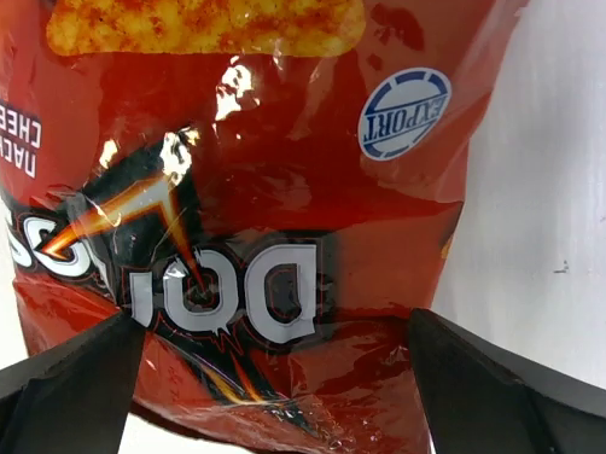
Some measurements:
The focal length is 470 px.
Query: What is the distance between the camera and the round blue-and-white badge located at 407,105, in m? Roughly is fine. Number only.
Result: 0.10
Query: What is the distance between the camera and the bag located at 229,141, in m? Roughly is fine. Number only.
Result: 0.10
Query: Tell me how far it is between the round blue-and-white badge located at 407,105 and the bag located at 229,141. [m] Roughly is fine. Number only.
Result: 0.04
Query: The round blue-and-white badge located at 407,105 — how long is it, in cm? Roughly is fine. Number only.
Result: 2
